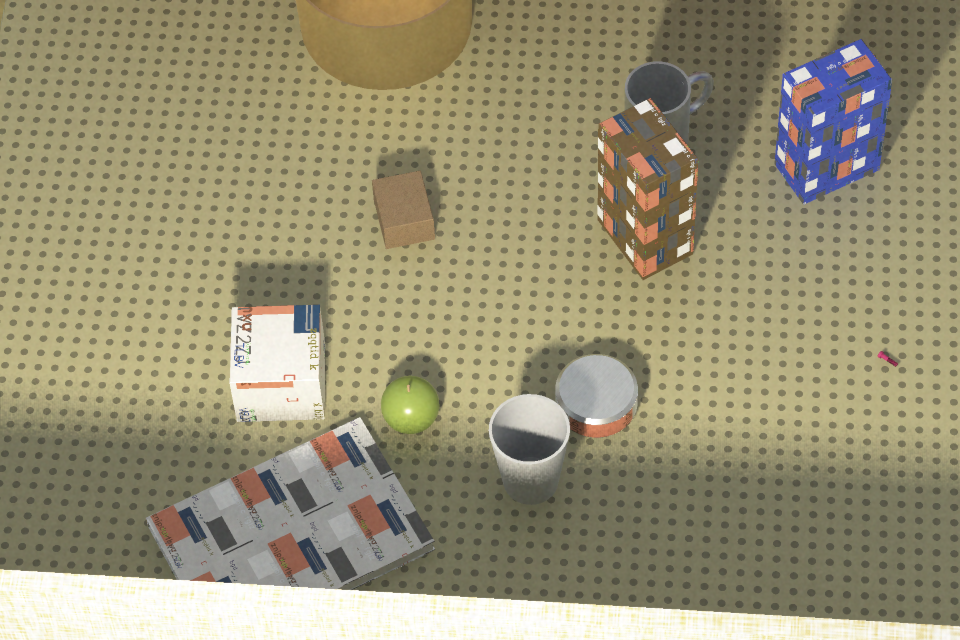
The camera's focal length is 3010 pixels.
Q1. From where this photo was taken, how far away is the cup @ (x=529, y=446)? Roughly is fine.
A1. 307 cm

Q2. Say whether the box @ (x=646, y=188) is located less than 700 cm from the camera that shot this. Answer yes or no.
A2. yes

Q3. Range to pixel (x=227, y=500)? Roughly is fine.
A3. 306 cm

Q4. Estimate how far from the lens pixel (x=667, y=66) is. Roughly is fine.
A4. 325 cm

